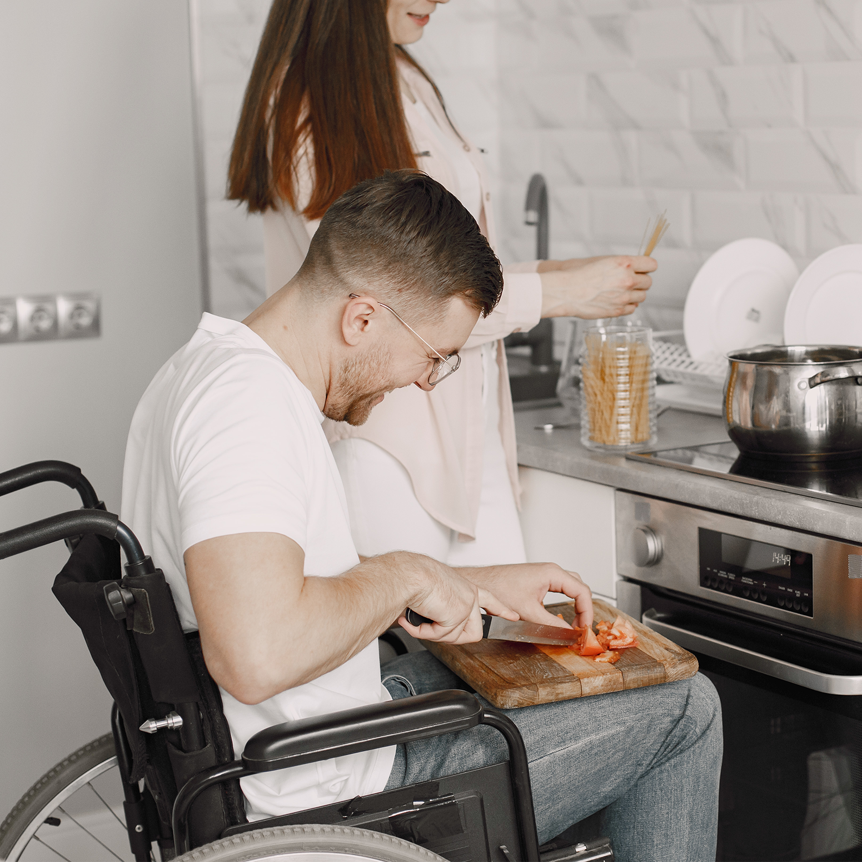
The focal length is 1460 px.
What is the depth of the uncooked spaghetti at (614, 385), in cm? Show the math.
Endpoints: (619, 325), (619, 451)
Real span ≈ 20.4 cm
Apparent span = 451 - 325 = 126 px
Depth = focal length × real span / apparent span = 1460 × 20.4 / 126 = 236.4 cm
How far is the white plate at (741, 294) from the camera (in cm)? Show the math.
Endpoints: (723, 246), (723, 365)
Real span ≈ 21.8 cm
Apparent span = 365 - 246 = 119 px
Depth = focal length × real span / apparent span = 1460 × 21.8 / 119 = 267.5 cm
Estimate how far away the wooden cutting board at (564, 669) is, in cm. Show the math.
Endpoints: (421, 640), (697, 669)
Real span ≈ 32.9 cm
Apparent span = √((697 - 421)² + (669 - 640)²) = 278 px
Depth = focal length × real span / apparent span = 1460 × 32.9 / 278 = 172.8 cm
